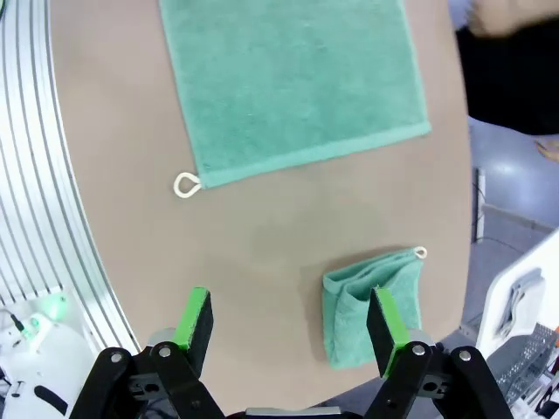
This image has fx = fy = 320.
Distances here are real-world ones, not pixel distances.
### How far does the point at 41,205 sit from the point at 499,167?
240.0 cm

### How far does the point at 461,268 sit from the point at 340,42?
47.6 cm

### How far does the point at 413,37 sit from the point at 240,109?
29.5 cm

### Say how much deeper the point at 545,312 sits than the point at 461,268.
30.2 cm

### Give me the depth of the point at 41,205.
41.2 cm

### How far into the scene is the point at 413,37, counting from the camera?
40.1 cm

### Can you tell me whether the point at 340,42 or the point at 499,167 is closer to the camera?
The point at 340,42

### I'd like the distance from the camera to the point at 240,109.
35.1 cm

